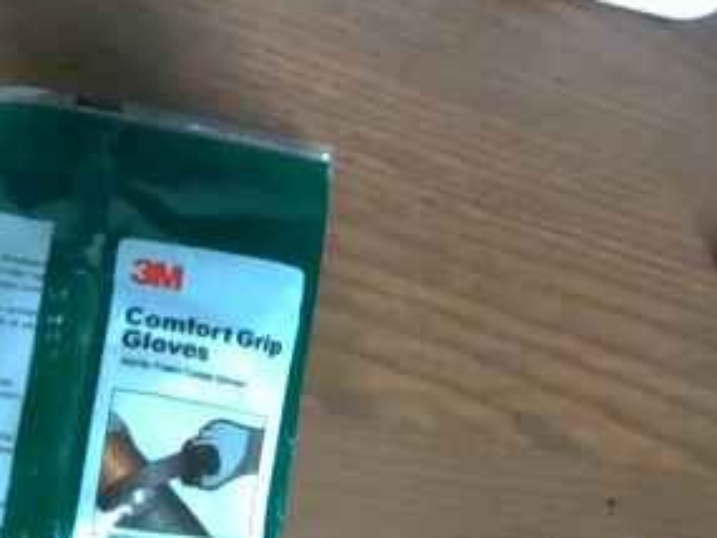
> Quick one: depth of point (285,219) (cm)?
26.4
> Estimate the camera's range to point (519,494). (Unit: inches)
12.4
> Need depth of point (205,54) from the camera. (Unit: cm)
29.7
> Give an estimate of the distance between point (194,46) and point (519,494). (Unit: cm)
20.5
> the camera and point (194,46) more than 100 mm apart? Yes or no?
Yes.
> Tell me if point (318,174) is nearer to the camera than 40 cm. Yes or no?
Yes.
